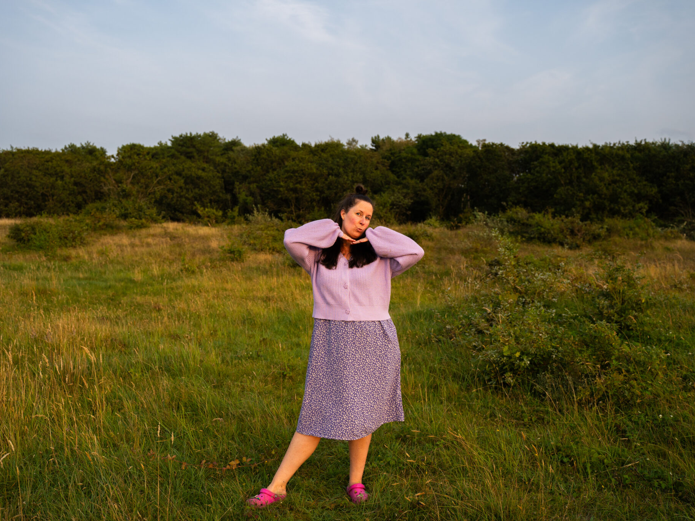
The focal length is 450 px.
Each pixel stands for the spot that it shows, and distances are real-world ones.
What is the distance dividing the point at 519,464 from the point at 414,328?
3.08 m

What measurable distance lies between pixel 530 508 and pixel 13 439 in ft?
9.92

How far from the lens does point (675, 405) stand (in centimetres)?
330

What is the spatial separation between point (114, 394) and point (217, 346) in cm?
149

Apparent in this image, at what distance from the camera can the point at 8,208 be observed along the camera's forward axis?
87.3 ft

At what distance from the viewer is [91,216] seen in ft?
55.6

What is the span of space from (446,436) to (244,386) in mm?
1836

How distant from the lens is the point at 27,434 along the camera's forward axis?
2.86m

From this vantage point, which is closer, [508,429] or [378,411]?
[378,411]

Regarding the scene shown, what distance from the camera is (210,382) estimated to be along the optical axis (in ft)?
13.4

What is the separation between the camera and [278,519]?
90.0 inches

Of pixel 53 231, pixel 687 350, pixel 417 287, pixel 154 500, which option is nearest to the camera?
pixel 154 500

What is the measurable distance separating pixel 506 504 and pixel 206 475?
168cm

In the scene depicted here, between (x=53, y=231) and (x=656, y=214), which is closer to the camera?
(x=53, y=231)

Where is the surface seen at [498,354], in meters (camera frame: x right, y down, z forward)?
(1.28, 0.80, 3.89)

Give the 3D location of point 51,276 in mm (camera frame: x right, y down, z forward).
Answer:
(-6051, 335, 9147)

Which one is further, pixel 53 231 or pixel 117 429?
pixel 53 231

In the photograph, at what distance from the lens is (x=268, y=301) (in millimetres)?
7427

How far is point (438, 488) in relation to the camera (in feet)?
8.27

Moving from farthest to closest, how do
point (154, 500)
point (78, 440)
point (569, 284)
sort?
point (569, 284) > point (78, 440) > point (154, 500)

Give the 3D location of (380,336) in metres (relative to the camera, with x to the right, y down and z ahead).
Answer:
(0.17, 0.40, 2.41)

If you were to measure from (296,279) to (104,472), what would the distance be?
22.7 feet

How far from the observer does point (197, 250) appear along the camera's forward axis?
13.7 m
